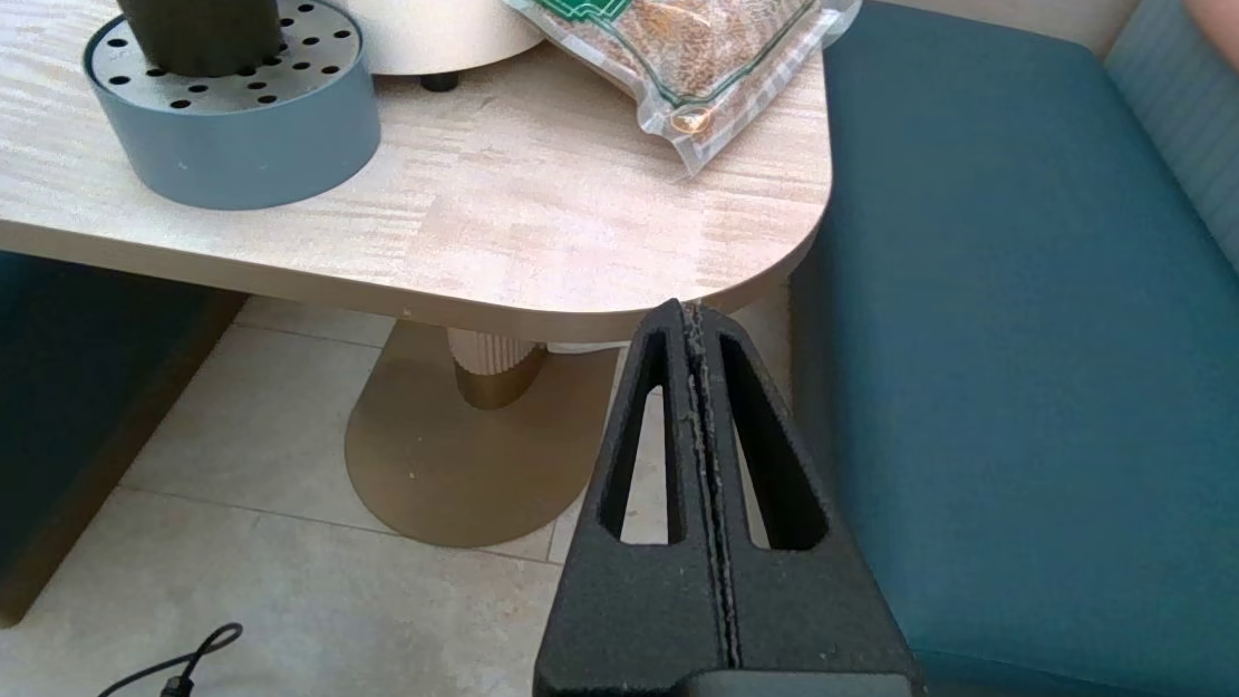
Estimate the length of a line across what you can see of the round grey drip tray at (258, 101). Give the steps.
Physical size ≈ 11.1 cm
Endpoints: (113, 125), (370, 83)
Apparent size = √((370 - 113)² + (125 - 83)²) = 260 px
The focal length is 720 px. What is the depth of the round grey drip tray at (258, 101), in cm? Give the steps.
Distance = focal length × physical size / apparent size = 720 × 11.1 / 260 = 30.7 cm
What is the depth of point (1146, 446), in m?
0.69
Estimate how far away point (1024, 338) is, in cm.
76.5
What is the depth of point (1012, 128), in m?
1.03
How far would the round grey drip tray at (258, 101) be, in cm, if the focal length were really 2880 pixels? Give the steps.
Distance = focal length × physical size / apparent size = 2880 × 11.1 / 260 = 123.0 cm
